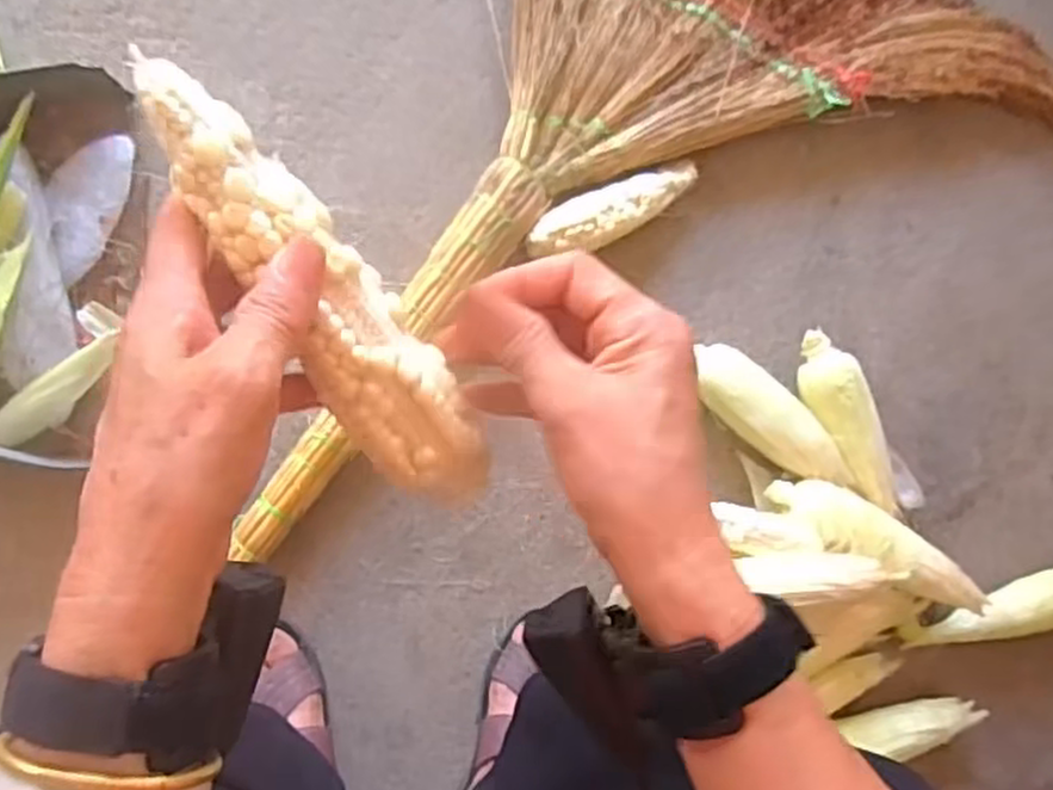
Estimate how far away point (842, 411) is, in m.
0.763
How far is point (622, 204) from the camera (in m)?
0.732
